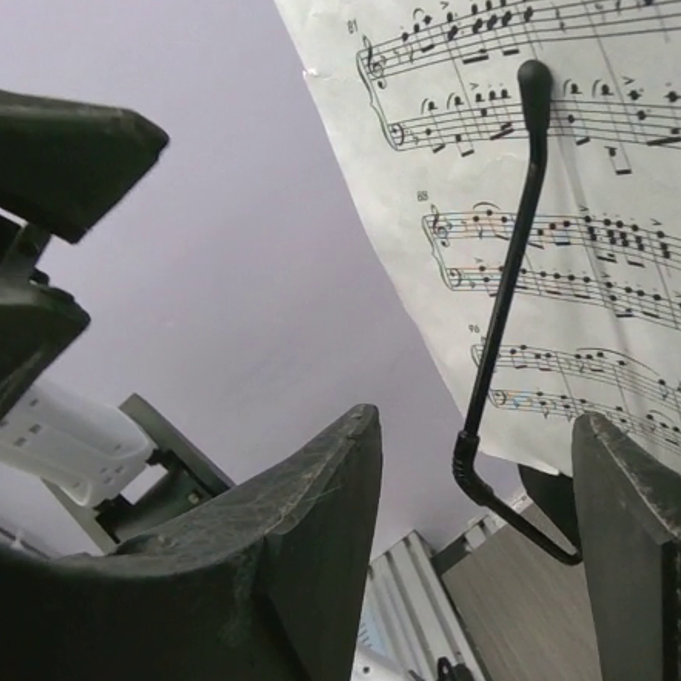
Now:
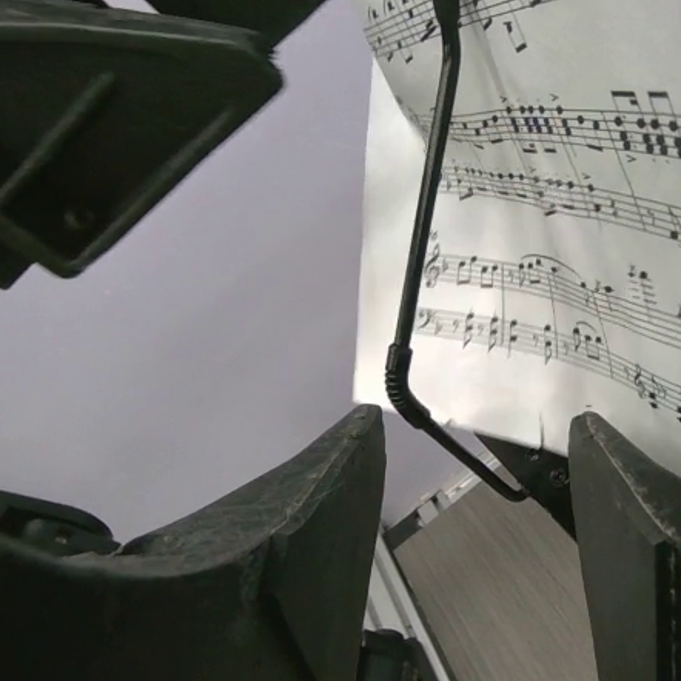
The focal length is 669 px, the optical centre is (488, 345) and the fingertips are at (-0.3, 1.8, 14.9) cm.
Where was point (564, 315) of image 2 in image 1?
[634, 401]
